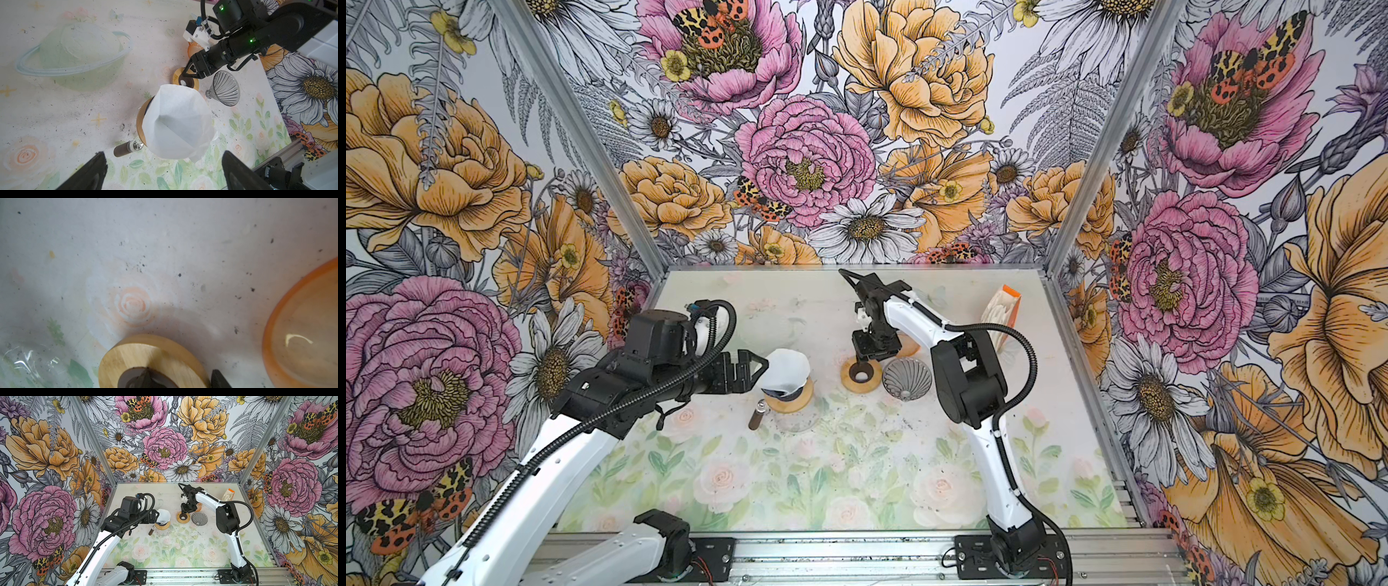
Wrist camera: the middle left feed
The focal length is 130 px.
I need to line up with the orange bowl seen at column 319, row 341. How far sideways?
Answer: The lateral shift required before the jaws line up with the orange bowl seen at column 319, row 341 is 0.095 meters right.
